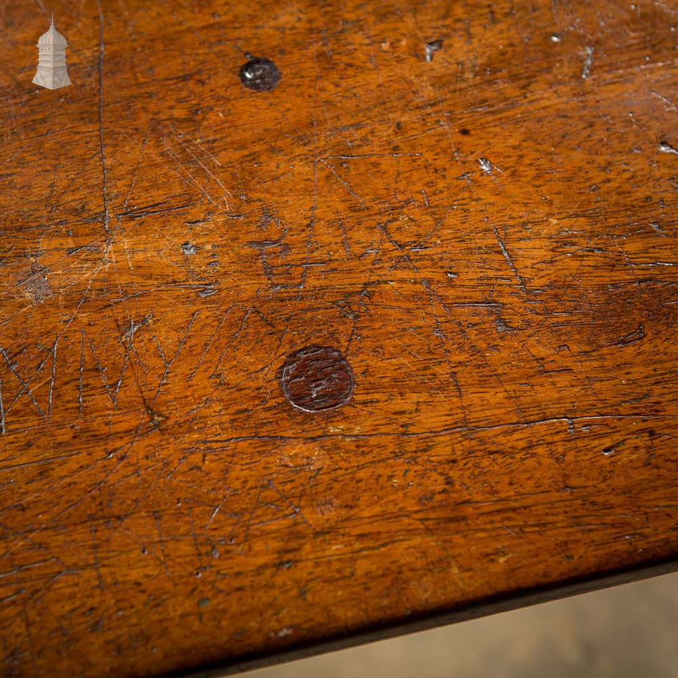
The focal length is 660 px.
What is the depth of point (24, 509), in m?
0.109
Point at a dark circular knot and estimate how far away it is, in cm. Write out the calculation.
Position in the image: (317, 379)
Edges: (281, 373), (354, 384)
Apparent size = sqrt((354 - 281)^2 + (384 - 373)^2) = 74 px
True size ≈ 1.3 cm
Depth = focal length * true size / apparent size = 660 * 1.3 / 74 = 11.6 cm
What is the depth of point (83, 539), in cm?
10.8
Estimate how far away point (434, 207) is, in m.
0.124
